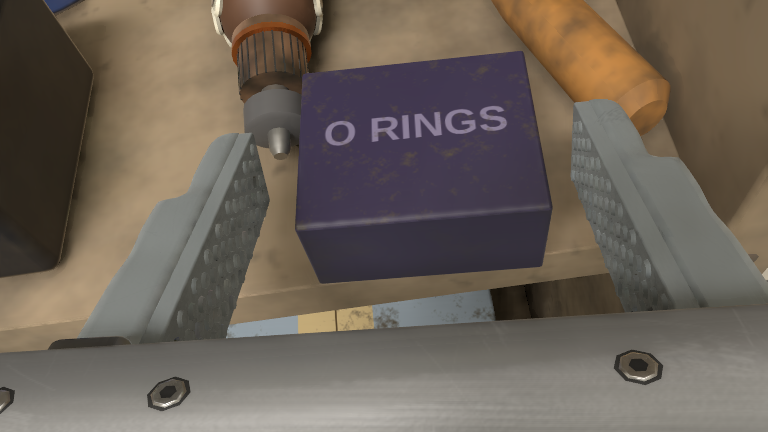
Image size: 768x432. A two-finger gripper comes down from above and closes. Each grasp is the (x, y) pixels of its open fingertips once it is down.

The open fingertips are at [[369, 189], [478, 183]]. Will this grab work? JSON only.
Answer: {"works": false, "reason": "too_narrow"}

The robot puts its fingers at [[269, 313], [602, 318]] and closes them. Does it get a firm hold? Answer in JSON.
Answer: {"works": false, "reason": "slips"}

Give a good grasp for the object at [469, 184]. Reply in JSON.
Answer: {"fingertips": [[278, 195], [573, 172]]}

